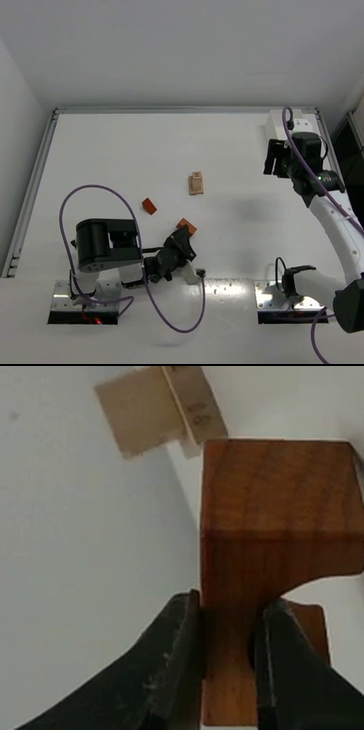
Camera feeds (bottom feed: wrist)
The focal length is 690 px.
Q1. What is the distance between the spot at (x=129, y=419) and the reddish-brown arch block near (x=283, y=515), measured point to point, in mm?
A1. 181 mm

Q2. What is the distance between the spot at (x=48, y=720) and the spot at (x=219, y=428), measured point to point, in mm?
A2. 210 mm

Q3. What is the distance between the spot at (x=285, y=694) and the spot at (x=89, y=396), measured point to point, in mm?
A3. 678 mm

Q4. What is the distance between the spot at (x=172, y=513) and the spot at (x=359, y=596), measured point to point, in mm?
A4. 581 mm

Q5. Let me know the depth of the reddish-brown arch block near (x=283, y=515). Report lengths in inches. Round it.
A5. 5 in

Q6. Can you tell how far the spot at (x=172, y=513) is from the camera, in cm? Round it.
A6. 75 cm

